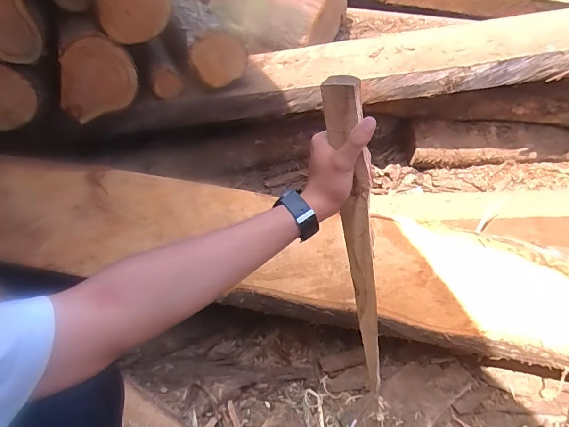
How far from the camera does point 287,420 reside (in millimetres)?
881

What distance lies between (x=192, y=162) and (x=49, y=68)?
0.601 m

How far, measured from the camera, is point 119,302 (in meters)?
0.354

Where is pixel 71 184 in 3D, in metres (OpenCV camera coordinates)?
(-0.547, -0.073, 0.936)

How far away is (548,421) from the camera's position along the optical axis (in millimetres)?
870

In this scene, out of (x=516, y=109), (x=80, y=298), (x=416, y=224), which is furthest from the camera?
(x=516, y=109)

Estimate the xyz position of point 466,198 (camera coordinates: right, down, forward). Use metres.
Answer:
(0.615, -0.052, 1.235)

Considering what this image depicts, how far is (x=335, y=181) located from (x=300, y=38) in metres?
1.204

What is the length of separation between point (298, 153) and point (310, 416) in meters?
1.041

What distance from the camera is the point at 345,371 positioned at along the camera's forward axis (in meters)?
0.996

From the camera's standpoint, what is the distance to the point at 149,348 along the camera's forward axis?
3.331 ft

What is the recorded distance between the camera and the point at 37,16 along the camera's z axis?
3.439ft

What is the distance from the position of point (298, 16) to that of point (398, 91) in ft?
1.796

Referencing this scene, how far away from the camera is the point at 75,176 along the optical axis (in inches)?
37.26

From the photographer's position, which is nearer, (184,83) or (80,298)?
(80,298)

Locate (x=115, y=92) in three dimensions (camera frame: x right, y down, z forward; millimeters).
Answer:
(-559, -399, 1206)

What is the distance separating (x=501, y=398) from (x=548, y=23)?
4.306 feet

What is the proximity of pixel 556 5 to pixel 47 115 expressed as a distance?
2031 mm

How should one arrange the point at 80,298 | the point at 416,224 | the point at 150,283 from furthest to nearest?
the point at 416,224 → the point at 150,283 → the point at 80,298

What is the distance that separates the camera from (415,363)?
0.998 m

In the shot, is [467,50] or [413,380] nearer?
[413,380]

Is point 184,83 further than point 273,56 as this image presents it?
No

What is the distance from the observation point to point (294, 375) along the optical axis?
947 millimetres
